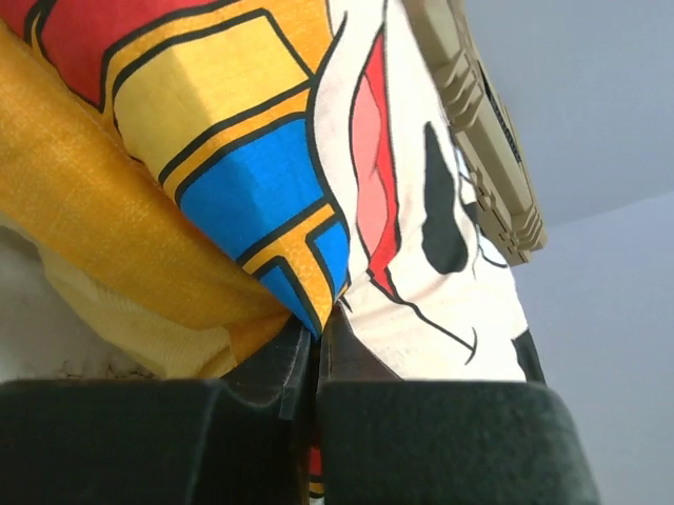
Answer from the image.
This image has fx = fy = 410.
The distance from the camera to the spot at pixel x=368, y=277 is 0.15 meters.
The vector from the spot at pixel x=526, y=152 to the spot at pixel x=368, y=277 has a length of 0.71 meters.
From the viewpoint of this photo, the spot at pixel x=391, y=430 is 0.03 meters away.
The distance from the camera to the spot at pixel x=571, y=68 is 0.61 meters.
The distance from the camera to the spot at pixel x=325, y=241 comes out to 0.12 meters.
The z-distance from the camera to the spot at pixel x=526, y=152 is 0.75 meters.
